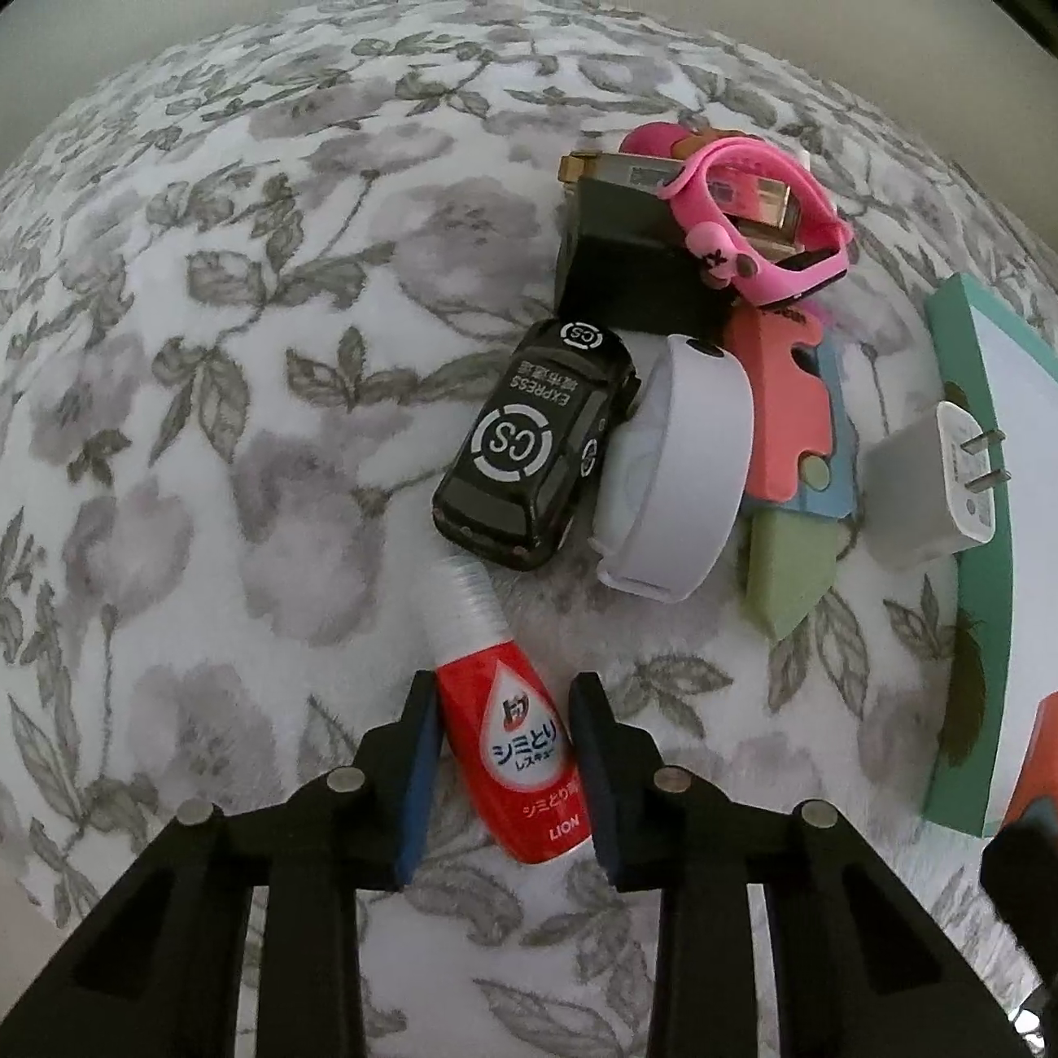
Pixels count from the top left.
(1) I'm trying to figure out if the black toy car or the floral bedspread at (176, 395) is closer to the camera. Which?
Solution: black toy car
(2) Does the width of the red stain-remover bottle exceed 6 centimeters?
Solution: No.
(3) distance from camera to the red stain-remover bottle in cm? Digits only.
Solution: 10.1
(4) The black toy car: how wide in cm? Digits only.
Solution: 2.8
